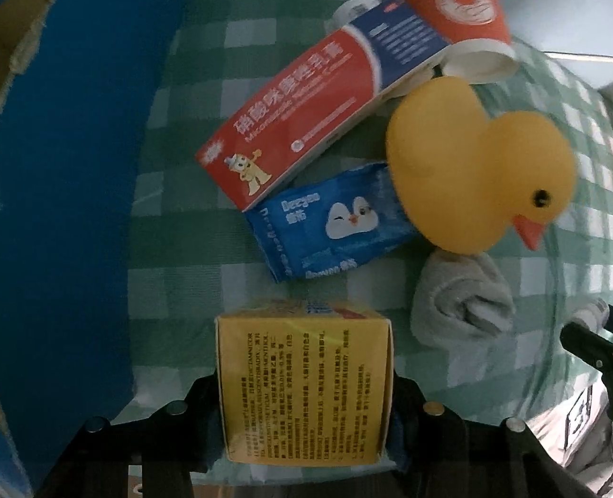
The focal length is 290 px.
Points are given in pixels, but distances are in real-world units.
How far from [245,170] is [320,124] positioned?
0.174ft

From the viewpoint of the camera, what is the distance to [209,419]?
76 mm

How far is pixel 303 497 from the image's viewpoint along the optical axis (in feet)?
0.606

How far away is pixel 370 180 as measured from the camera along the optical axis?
0.173 metres

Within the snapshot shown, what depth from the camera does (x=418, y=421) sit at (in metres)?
0.071

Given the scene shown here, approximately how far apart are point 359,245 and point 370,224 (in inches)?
0.58

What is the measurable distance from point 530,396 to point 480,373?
0.077 m

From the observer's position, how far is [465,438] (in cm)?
5.8

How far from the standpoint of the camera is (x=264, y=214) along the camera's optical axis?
17.6cm

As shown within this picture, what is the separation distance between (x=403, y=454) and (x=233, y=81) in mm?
248

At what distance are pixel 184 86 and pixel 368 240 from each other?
0.624ft

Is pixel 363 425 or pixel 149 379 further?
pixel 149 379

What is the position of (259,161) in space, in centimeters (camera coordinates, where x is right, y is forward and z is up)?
(-2.8, 17.0, 5.3)

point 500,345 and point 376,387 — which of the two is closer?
point 376,387

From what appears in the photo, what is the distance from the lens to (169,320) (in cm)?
19.0

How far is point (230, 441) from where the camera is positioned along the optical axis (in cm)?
8.1

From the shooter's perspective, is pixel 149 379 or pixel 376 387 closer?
pixel 376 387

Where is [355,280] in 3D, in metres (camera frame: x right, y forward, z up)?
(0.034, 0.197, -0.021)

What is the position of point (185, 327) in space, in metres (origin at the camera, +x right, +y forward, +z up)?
(-0.087, 0.190, -0.055)

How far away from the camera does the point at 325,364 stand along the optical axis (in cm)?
8.3

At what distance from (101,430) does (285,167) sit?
157 millimetres
